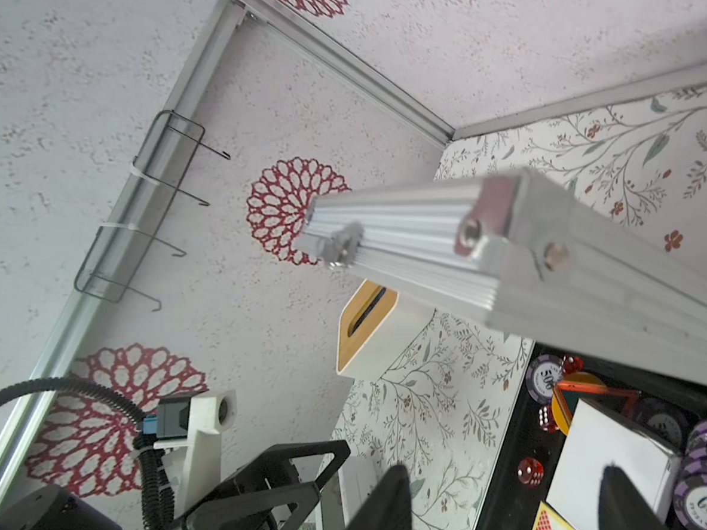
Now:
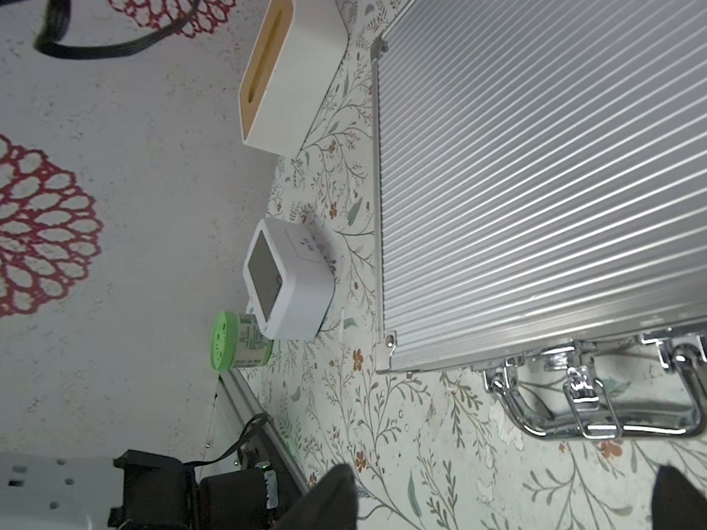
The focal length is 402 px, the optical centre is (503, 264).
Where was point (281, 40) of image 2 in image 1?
[384, 312]
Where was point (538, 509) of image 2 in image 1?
out of view
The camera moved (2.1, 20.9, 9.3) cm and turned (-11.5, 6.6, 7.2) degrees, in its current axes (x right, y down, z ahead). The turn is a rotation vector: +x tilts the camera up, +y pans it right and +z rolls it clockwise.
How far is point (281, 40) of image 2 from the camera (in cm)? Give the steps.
Match in image 1: (384, 312)
Lens distortion: small, but non-square pixels can throw off triangulation
Depth by eye ≈ 44.7 cm
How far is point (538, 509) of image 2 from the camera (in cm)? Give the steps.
Match in image 1: out of view, so can't triangulate
Depth by eye ≈ 21.2 cm
